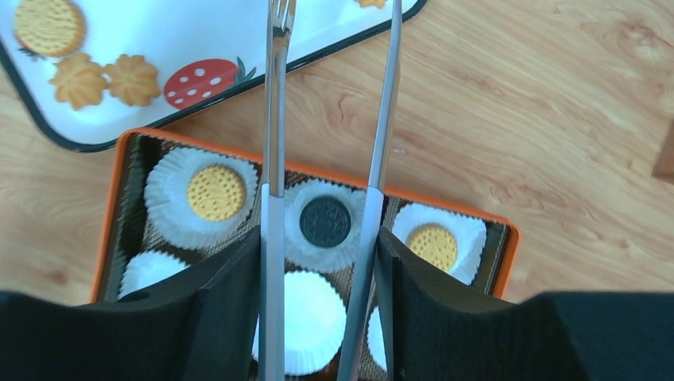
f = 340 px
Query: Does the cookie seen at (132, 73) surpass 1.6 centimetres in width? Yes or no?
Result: yes
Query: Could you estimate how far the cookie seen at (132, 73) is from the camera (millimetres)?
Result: It's 286 millimetres away.
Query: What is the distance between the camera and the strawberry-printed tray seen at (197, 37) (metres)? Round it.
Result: The depth is 0.29 metres.
